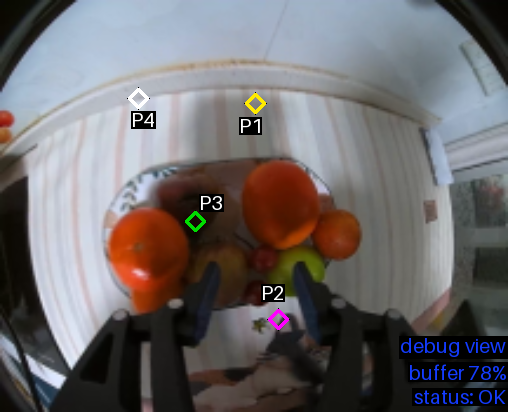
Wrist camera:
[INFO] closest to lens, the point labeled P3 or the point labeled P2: point labeled P3
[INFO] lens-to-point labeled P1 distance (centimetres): 24.2
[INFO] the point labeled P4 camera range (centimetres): 20.3
